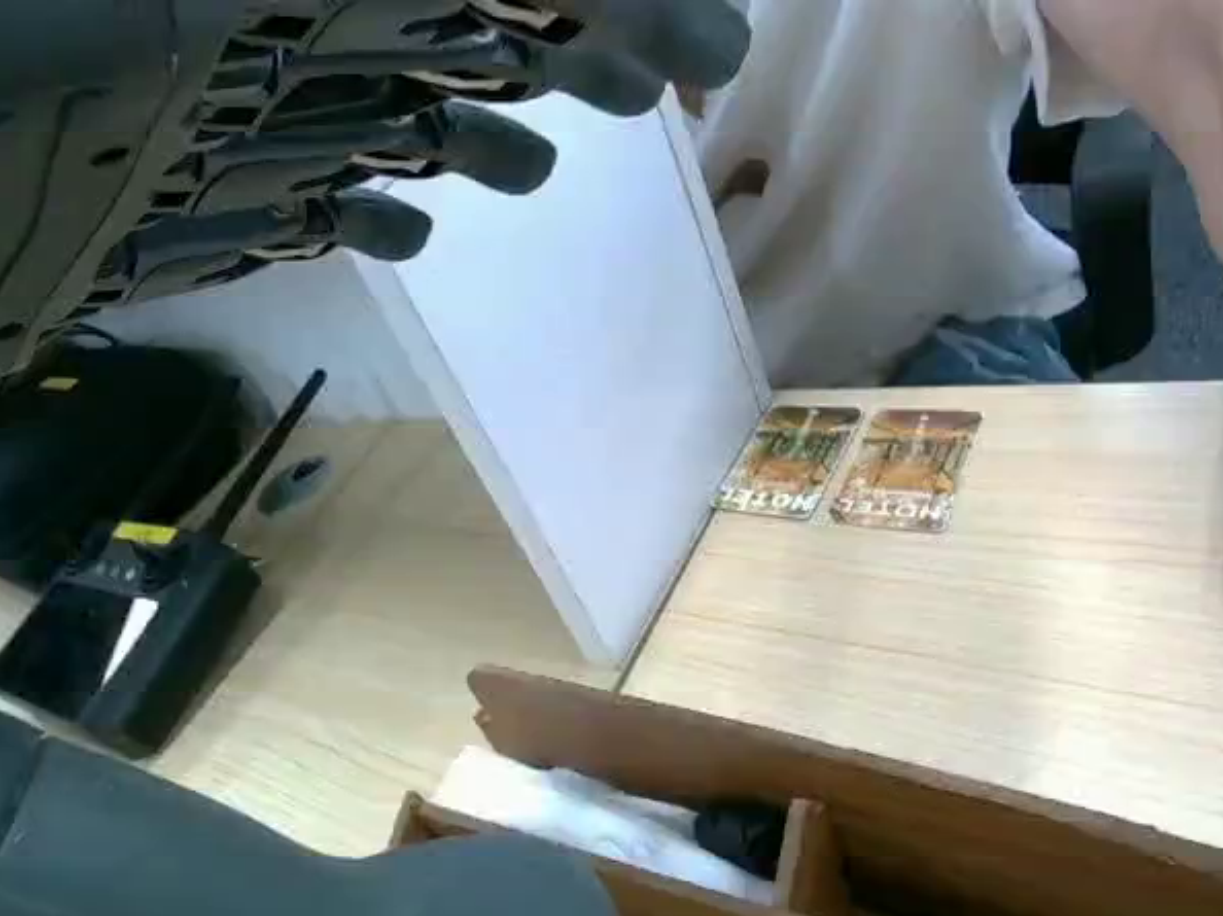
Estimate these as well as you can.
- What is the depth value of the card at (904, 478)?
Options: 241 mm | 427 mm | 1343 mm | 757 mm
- 427 mm
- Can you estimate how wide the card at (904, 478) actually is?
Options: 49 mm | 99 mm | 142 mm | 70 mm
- 49 mm
